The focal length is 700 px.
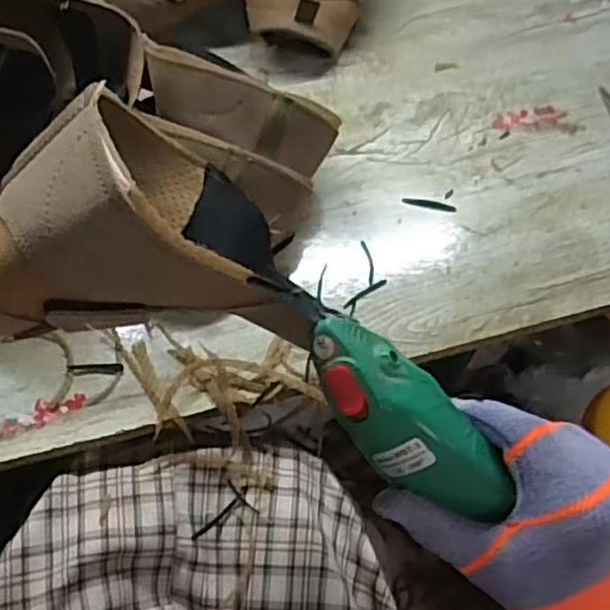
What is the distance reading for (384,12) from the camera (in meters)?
0.836

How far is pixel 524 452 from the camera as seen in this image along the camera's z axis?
318 mm

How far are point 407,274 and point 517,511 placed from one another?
0.324 m

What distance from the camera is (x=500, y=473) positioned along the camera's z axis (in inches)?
12.81

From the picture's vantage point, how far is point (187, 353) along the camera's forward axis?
0.541 metres

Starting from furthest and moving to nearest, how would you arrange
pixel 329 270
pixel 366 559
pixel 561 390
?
pixel 561 390, pixel 329 270, pixel 366 559

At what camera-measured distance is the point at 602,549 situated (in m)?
0.308

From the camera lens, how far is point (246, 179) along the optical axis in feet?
1.828

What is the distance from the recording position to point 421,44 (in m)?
0.809

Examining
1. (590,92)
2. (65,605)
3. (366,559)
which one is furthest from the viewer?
(590,92)

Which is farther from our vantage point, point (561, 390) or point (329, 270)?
point (561, 390)

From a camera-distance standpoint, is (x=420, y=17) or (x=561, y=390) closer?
(x=420, y=17)

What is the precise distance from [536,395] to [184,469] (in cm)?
73.6

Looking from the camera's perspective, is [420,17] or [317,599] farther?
[420,17]

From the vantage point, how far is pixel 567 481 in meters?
0.311

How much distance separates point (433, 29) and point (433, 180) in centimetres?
22.9

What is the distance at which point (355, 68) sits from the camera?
30.53 inches

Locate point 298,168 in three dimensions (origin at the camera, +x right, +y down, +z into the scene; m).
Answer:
(-0.009, -0.113, 0.605)

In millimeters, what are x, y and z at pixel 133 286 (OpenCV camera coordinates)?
(-71, -7, 281)

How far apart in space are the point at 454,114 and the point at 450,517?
0.518 meters

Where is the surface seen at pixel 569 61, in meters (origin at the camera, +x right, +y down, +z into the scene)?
(0.274, -0.254, 0.812)

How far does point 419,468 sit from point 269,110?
34.7 cm

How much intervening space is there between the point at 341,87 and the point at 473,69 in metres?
0.147
